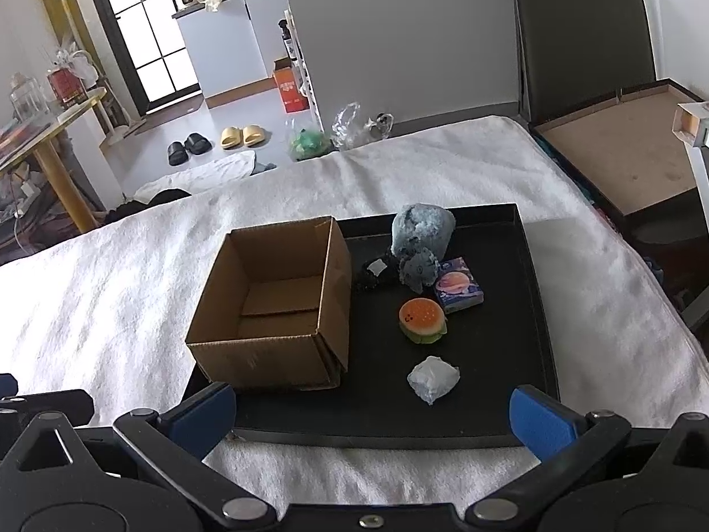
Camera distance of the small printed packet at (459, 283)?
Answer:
Approximately 50.3 cm.
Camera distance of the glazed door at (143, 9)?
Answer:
Approximately 235.3 cm.
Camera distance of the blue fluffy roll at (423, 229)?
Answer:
Approximately 52.7 cm.
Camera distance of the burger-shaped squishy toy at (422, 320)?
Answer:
Approximately 46.5 cm.
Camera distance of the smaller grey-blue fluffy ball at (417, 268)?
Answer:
Approximately 52.0 cm.
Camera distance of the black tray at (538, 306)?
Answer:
Approximately 45.6 cm.
